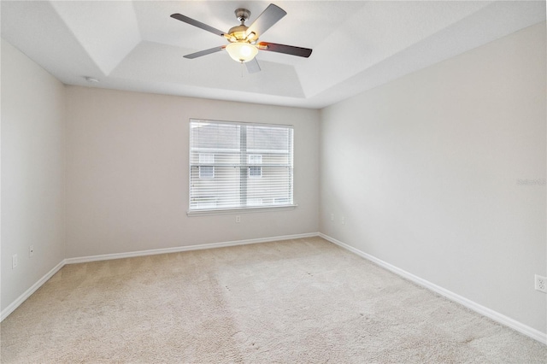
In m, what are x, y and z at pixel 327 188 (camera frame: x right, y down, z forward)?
(0.98, 0.12, 4.70)

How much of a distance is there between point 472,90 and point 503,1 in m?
0.82

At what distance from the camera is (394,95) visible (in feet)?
10.7

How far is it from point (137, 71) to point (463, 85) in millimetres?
3571

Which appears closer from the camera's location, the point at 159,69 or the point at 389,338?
the point at 389,338

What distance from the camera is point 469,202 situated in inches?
97.4

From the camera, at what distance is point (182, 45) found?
3053 millimetres

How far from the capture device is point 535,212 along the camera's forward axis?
6.65 ft

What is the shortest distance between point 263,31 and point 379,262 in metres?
3.08

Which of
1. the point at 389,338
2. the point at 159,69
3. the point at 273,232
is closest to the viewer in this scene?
the point at 389,338

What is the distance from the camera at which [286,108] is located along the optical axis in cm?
467

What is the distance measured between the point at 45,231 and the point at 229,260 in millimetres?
2196

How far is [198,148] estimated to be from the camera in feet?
13.7

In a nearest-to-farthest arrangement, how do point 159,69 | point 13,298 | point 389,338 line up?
point 389,338
point 13,298
point 159,69

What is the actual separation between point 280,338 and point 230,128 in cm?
325

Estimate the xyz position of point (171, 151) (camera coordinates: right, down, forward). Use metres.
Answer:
(-1.56, -0.46, 3.98)

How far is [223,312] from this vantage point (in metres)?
2.35

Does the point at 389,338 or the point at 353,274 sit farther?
the point at 353,274

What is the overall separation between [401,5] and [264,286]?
2.93 meters

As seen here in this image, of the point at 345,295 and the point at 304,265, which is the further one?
the point at 304,265

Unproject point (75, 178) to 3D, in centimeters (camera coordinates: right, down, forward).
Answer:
(-269, -5, 355)

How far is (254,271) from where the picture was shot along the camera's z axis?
3.30 metres

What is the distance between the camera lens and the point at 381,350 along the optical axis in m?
1.85
